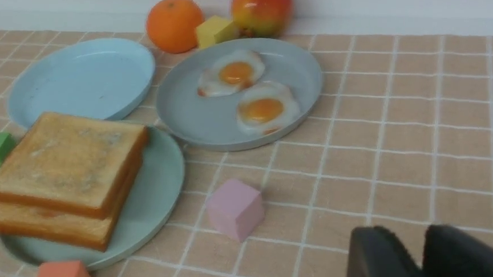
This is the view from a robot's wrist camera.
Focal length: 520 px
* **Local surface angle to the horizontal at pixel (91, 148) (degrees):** 9 deg
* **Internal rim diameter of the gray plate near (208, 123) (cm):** 17.2cm
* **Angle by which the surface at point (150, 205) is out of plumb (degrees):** 86 deg
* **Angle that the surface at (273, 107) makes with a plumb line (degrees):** 86 deg
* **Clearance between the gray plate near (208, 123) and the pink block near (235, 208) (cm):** 6.4cm
